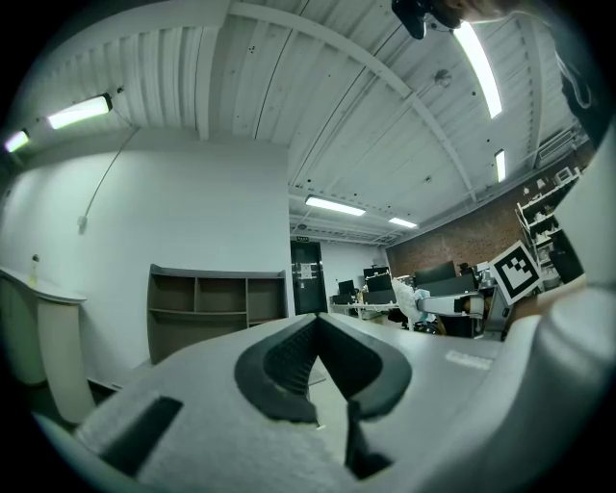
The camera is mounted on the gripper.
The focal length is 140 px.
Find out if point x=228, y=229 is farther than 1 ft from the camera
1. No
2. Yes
2

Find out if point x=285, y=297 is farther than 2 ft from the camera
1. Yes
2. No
1

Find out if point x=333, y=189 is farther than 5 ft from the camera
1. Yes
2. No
1

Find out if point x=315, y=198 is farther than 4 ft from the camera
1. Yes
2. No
1

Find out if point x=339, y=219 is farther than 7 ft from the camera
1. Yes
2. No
1

